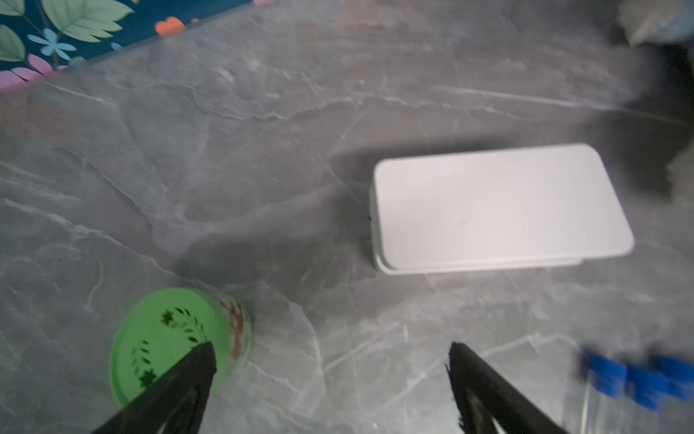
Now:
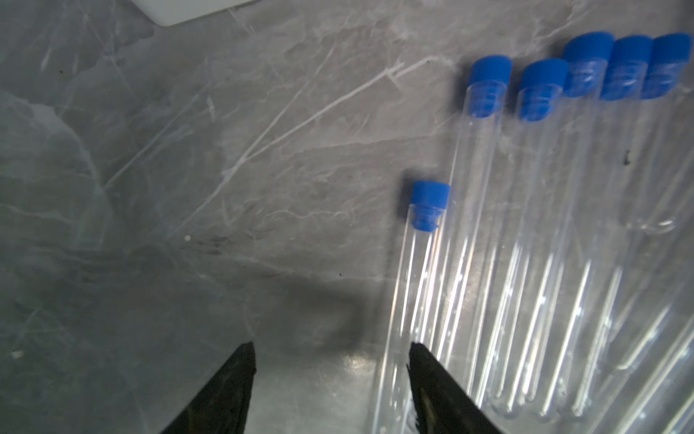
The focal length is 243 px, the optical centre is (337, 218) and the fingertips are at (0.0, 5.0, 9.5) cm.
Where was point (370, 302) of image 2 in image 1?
out of view
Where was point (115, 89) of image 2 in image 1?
[344, 305]
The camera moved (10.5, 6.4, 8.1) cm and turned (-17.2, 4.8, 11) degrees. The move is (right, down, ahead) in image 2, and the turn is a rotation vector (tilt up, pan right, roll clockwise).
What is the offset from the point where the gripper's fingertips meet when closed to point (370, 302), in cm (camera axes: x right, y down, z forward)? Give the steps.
Same point in image 1: out of view, so can't triangulate
Depth: about 11.9 cm
Right of the camera: about 1.7 cm
Down from the camera: about 3.9 cm
Offset = (right, down, depth) - fingertips = (1.7, 3.9, 11.9) - (0.0, 5.0, 9.5) = (1.7, -1.1, 2.4) cm
Between the fingers? no
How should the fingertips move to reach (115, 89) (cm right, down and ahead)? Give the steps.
Same point in image 1: (344, 305)
Lens distortion: small
Corrected for the turn = (344, 305) rotated by (17.2, -4.8, -11) degrees = (333, 228)
Disparity in x = 333 - 115 = 218 px
Pixels from centre = 333 - 337 = -4 px
Depth = (focal length * move right - pixels from centre * move ahead) / disparity = (243 * 10.5 - (-4) * 8.1) / 218 = (2551.5 - (-32.4)) / 218 = 2583.9 / 218 = 11.9 cm
Right of the camera: about -10.9 cm
Down from the camera: about -6.0 cm
Offset = (right, down, depth) - fingertips = (-10.9, -6.0, 11.9) - (0.0, 5.0, 9.5) = (-10.9, -11.0, 2.4) cm
Between the fingers? no
